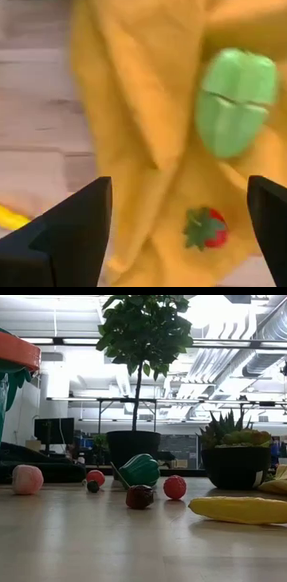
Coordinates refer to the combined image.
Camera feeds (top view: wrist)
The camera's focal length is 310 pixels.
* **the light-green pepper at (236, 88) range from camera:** 0.214 m
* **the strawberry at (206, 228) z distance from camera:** 0.252 m
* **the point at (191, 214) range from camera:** 0.266 m
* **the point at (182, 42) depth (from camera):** 0.219 m
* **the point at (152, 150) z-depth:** 0.233 m
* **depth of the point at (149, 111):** 0.232 m
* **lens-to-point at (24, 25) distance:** 0.260 m
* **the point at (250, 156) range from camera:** 0.240 m
